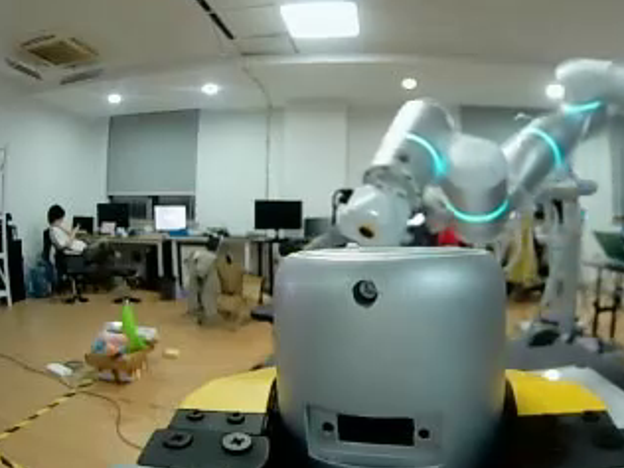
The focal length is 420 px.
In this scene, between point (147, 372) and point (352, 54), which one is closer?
point (147, 372)

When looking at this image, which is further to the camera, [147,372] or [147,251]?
[147,251]

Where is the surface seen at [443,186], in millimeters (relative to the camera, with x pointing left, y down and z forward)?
(-205, -74, 629)

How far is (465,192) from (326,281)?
578 millimetres

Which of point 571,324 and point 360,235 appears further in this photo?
point 571,324

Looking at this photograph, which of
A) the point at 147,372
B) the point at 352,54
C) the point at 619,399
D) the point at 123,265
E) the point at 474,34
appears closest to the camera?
the point at 619,399

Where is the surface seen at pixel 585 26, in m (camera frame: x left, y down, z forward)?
(-2.209, -1.725, 2.607)

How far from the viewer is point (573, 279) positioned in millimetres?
2031

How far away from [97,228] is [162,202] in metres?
1.170

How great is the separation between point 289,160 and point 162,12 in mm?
2473

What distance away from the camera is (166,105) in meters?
5.127

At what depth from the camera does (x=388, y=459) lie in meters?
0.073

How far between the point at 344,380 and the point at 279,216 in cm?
476.9

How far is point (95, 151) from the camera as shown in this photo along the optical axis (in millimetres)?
5448

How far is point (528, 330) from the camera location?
2.237 m

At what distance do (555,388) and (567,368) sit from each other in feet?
2.424

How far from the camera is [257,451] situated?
71 millimetres

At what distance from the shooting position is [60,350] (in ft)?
9.099

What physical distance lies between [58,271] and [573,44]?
6.205 meters

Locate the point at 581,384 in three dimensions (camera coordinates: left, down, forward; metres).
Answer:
(-0.441, 0.273, 0.574)

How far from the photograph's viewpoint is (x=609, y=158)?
402.7 centimetres

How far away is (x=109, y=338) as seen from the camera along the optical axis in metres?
2.305

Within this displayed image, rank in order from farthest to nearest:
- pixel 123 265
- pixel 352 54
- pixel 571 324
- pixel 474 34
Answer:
pixel 123 265 > pixel 352 54 > pixel 474 34 > pixel 571 324
